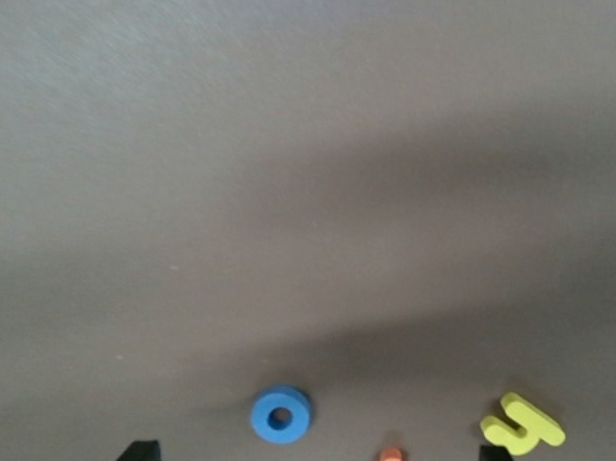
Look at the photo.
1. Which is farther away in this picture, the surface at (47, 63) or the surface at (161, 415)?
The surface at (161, 415)
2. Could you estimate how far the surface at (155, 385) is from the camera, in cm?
Approximately 23.8 centimeters
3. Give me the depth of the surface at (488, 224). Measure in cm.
Approximately 21.5 centimeters
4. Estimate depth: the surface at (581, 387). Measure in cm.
Approximately 23.0 centimeters
